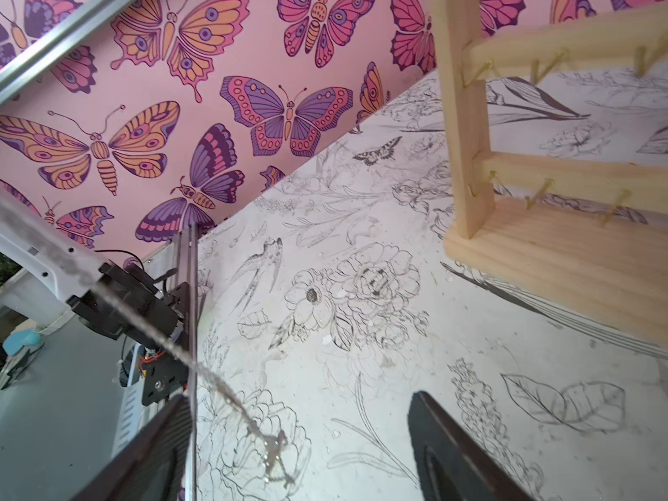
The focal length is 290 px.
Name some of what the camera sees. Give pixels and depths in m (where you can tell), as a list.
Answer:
- jewelry display stand (463, 128): 0.251 m
- necklace (273, 452)

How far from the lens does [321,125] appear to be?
26.92 inches

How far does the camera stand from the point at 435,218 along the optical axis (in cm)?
37.7

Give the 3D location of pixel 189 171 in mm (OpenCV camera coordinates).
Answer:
(-330, -169, 617)

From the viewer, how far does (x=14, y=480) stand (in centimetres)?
37.3

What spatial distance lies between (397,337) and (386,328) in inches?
0.56

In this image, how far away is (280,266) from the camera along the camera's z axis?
17.36 inches

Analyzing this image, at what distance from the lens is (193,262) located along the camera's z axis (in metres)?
0.555

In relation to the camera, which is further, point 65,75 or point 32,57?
point 65,75

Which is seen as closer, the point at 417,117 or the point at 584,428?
the point at 584,428

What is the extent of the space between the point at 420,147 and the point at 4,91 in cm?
70.4

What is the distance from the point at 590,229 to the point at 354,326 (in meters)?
0.225

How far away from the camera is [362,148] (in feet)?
1.828

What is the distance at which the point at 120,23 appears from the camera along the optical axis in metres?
0.453

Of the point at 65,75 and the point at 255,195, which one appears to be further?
the point at 255,195

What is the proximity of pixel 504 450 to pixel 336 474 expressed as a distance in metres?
0.127

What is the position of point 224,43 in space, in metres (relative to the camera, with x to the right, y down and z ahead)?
(-0.212, -0.374, 0.528)

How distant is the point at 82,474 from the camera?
0.336 m
